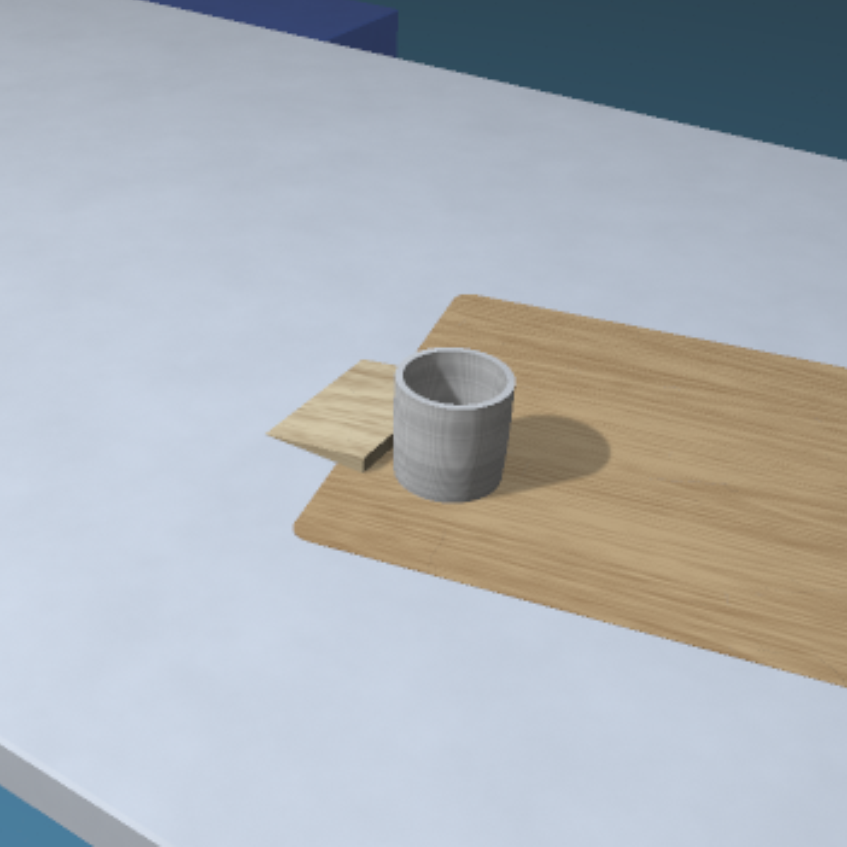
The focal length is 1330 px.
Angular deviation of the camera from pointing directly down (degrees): 57 deg
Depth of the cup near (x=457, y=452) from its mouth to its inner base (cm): 4.8 cm
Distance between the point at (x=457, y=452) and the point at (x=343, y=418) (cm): 9.2 cm
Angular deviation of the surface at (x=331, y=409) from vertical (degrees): 81 deg
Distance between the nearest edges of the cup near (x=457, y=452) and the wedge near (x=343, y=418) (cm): 0.6 cm
